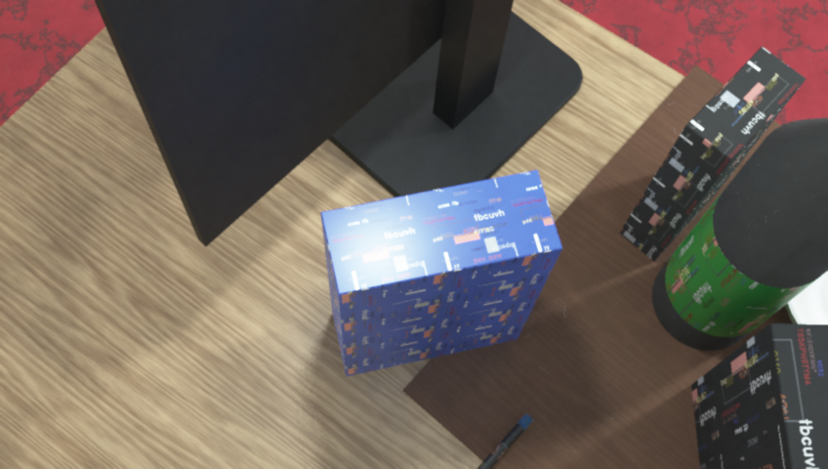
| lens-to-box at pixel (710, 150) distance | 25.6 inches |
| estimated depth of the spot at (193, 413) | 29.6 inches |
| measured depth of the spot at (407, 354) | 29.3 inches |
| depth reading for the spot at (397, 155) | 33.0 inches |
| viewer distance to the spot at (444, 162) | 33.0 inches |
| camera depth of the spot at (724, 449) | 27.4 inches |
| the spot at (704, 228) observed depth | 26.7 inches |
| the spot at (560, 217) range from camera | 32.6 inches |
